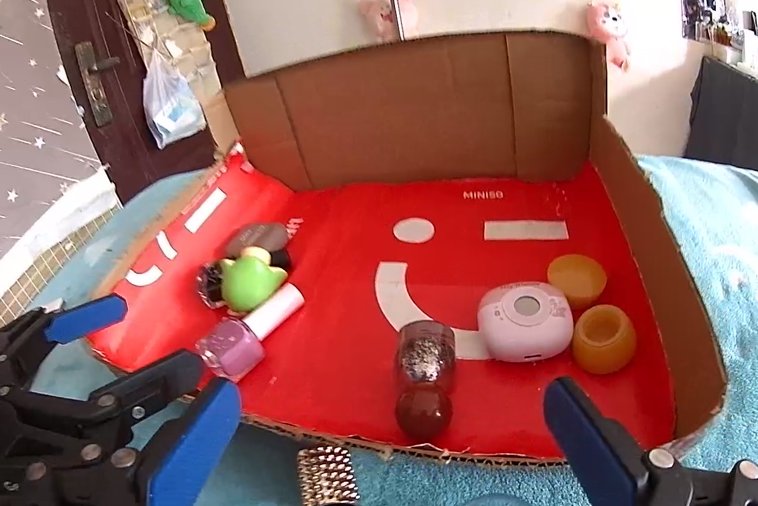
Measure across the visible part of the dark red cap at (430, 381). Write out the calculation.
Physical size ≈ 2.7 cm
Edges: (396, 381), (453, 382)
Apparent size = √((453 - 396)² + (382 - 381)²) = 57 px
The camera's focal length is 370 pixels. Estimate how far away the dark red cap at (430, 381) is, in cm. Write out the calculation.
Depth = focal length · physical size / apparent size = 370 · 2.7 / 57 = 17.5 cm
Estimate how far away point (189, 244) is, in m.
0.29
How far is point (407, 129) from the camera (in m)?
0.31
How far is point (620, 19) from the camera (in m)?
0.81
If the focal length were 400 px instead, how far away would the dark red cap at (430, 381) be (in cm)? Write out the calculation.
Depth = focal length · physical size / apparent size = 400 · 2.7 / 57 = 18.9 cm
